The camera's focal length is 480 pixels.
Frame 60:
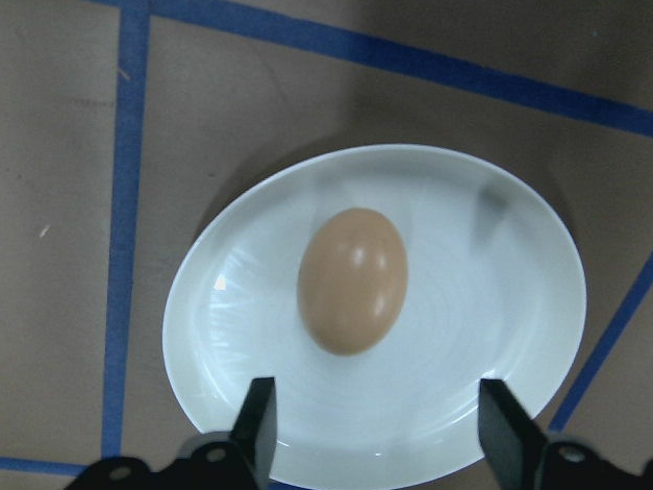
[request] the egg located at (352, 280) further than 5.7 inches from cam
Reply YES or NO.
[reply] YES
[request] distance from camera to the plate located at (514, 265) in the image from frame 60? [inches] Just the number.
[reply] 8.4
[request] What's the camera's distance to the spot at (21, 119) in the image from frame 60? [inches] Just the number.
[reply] 7.0
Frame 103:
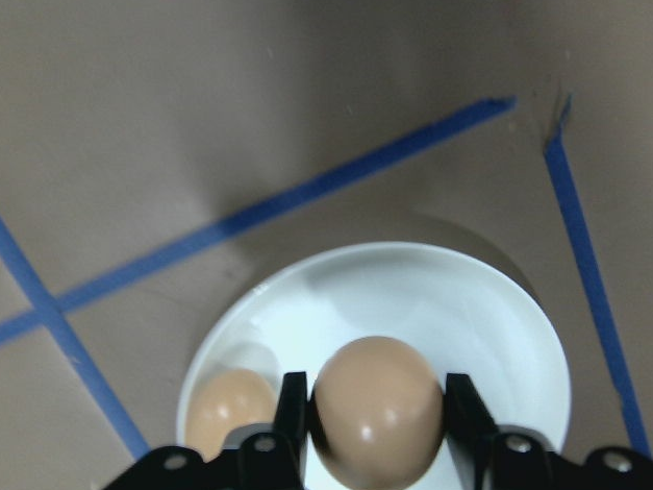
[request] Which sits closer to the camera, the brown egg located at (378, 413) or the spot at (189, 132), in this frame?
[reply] brown egg located at (378, 413)
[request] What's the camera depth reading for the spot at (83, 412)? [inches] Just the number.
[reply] 9.0
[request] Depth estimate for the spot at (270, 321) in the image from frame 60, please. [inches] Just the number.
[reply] 8.6
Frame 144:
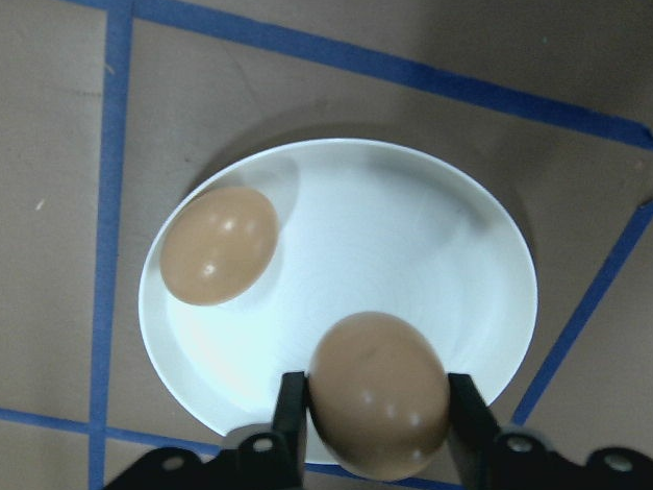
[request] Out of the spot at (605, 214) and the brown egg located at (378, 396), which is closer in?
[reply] brown egg located at (378, 396)
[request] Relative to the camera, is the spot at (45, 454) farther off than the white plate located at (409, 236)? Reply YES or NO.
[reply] YES
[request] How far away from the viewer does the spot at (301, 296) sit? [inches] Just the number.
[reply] 9.3
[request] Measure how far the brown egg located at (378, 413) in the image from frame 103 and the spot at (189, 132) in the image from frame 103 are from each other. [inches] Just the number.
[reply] 5.3
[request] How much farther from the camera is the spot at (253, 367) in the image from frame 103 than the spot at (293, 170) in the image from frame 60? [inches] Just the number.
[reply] 1.6
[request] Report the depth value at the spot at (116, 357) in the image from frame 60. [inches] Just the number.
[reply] 9.0
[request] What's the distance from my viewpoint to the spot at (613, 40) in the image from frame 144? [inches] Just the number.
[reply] 7.4
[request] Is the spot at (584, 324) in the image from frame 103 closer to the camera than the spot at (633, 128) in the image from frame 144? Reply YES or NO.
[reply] NO
